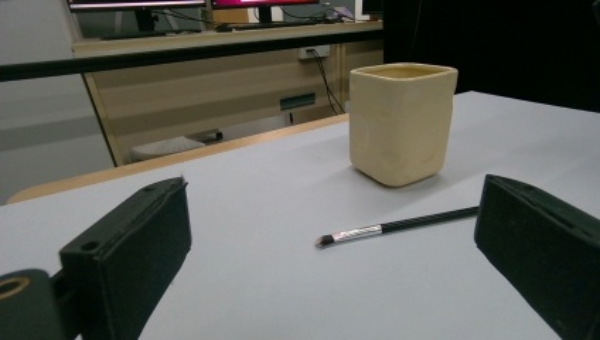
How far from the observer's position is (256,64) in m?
1.442

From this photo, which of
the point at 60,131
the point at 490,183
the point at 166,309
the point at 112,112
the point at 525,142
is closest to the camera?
the point at 490,183

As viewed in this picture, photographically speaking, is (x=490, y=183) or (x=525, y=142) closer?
(x=490, y=183)

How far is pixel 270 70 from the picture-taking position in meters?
1.487

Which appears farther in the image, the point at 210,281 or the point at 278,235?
the point at 278,235

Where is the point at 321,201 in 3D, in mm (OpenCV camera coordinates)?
(20, 31, 298)

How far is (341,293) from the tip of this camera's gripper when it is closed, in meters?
0.112

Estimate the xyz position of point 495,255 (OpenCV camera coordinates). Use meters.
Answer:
(0.055, 0.024, 0.086)

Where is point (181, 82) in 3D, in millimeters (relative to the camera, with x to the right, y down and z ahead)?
(-514, -377, 1324)

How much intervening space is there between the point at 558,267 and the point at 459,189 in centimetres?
25.8

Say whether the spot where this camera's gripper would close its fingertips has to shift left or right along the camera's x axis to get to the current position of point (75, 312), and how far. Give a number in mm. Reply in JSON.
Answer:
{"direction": "left", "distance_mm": 51}

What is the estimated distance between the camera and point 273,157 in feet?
1.312

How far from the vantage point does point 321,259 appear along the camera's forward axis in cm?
22.7

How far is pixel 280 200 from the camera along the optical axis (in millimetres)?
304

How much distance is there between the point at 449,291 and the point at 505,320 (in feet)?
0.105

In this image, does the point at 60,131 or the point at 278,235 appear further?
the point at 60,131

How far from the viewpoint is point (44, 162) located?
116.4 cm

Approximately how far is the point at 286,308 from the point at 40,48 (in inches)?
52.03

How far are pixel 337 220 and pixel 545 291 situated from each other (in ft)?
0.664

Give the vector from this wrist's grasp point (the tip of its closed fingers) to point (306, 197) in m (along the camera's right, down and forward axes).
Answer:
(-0.004, 0.020, 0.193)

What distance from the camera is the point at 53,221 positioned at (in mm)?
294

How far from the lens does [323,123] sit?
57.0 centimetres

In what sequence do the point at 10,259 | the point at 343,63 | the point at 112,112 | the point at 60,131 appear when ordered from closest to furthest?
the point at 10,259, the point at 60,131, the point at 112,112, the point at 343,63

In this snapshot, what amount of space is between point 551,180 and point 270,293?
30.0 centimetres

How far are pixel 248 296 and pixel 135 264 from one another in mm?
149

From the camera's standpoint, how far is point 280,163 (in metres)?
0.384

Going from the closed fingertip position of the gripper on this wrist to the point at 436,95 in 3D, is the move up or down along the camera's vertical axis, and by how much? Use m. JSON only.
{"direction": "up", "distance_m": 0.075}
